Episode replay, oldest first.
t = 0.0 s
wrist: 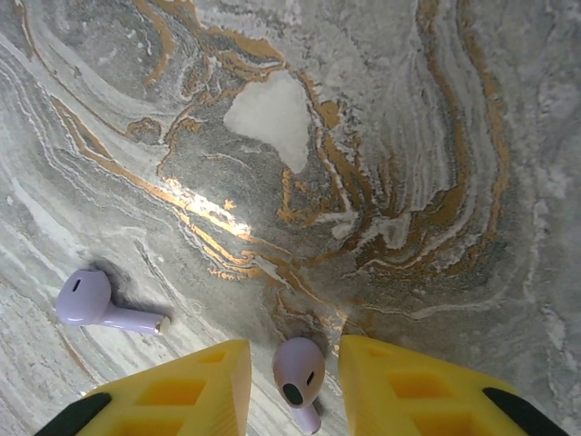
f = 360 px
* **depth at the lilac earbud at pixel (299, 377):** 8.2 centimetres
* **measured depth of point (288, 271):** 9.0 centimetres
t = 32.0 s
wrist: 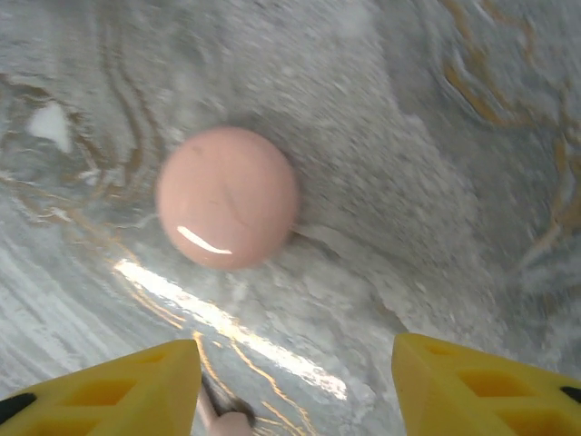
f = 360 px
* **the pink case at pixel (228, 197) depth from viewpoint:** 11.2 centimetres
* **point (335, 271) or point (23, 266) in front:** point (335, 271)
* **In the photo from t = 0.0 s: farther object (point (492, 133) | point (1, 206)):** point (1, 206)
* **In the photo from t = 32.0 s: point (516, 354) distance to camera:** 12.3 centimetres
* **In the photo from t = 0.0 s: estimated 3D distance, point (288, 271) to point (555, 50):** 6.9 centimetres
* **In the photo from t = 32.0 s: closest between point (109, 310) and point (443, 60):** point (443, 60)
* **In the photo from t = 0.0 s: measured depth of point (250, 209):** 8.7 centimetres
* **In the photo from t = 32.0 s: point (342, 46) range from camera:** 12.1 centimetres
